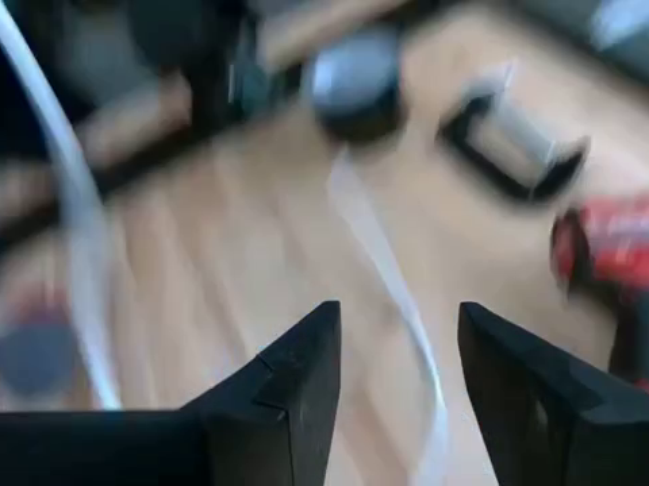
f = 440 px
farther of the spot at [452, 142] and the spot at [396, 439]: The spot at [452, 142].
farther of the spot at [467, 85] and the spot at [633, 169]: The spot at [467, 85].
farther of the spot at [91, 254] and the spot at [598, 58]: The spot at [91, 254].
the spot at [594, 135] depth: 39.3 centimeters.
